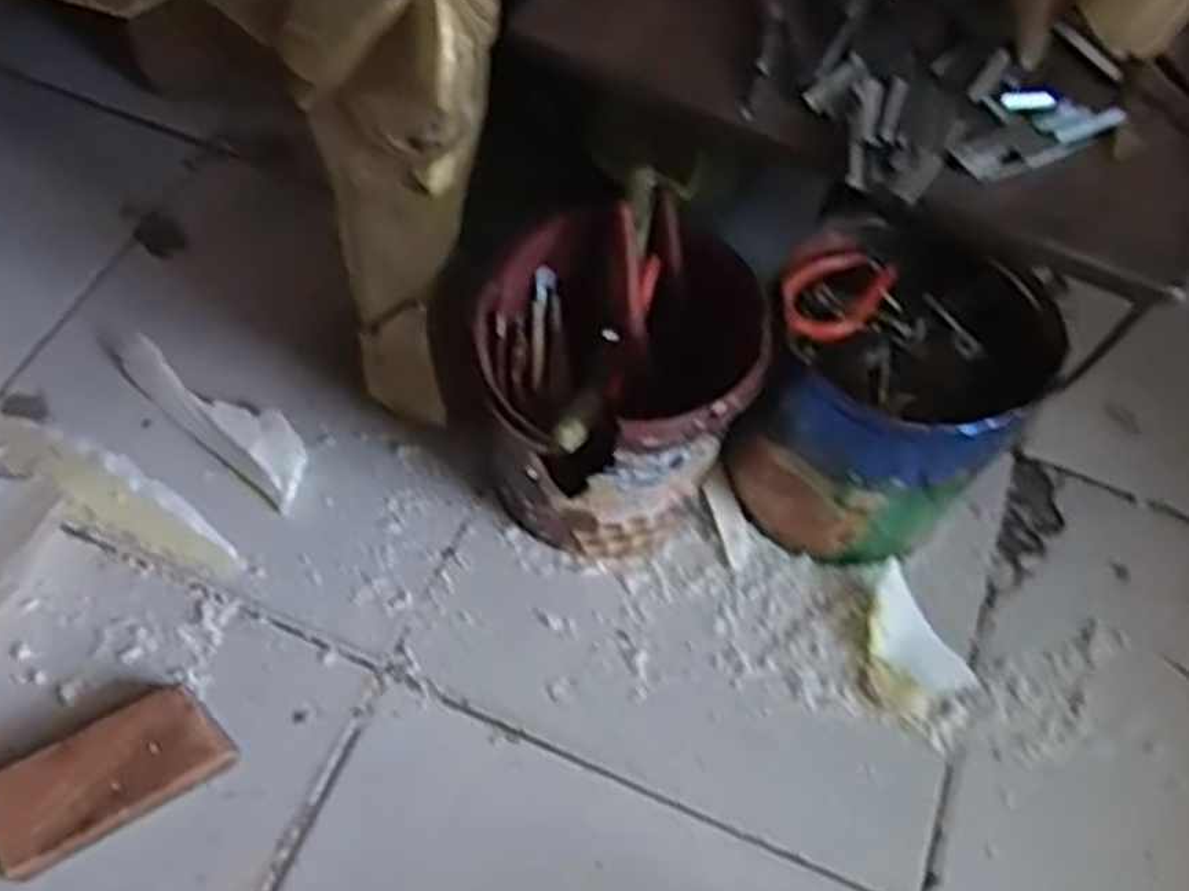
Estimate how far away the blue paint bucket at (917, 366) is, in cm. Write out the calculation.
Opposite edges: (948, 242), (817, 561)
Actual size ~ 19.7 cm
Apparent size = sqrt((948 - 817)**2 + (561 - 242)**2) = 345 px
Focal length ~ 1100 px
Distance = focal length * actual size / apparent size = 1100 * 19.7 / 345 = 62.8 cm
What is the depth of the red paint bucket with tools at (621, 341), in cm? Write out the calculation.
Opposite edges: (633, 171), (633, 553)
Actual size ~ 21.2 cm
Apparent size = 553 - 171 = 382 px
Distance = focal length * actual size / apparent size = 1100 * 21.2 / 382 = 61.0 cm
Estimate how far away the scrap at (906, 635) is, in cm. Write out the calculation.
Opposite edges: (862, 572), (948, 699)
Actual size ~ 8.6 cm
Apparent size = sqrt((948 - 862)**2 + (699 - 572)**2) = 153 px
Distance = focal length * actual size / apparent size = 1100 * 8.6 / 153 = 61.8 cm
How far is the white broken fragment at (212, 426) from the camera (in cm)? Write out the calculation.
Opposite edges: (112, 331), (299, 487)
Actual size ~ 14.7 cm
Apparent size = sqrt((299 - 112)**2 + (487 - 331)**2) = 244 px
Distance = focal length * actual size / apparent size = 1100 * 14.7 / 244 = 66.3 cm
